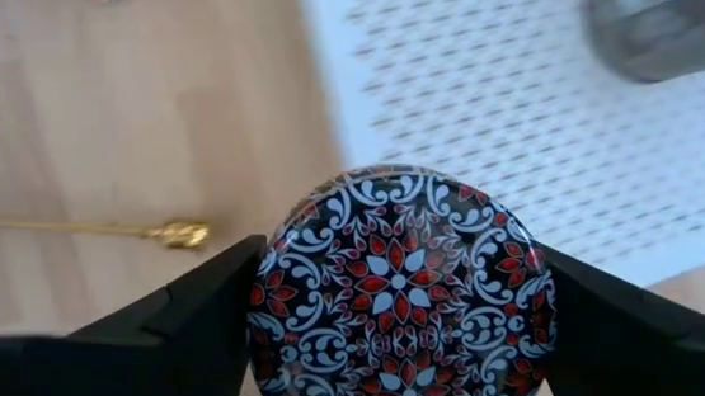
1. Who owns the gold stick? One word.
Unknown
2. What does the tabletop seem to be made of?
It seems to be made of light wood.
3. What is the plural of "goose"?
Geese
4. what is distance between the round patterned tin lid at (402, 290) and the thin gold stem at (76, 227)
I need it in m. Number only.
0.30
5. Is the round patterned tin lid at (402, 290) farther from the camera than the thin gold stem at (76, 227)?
nope
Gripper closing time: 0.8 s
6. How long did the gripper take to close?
0.8 s
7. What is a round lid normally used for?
It is used to close or cover a container.
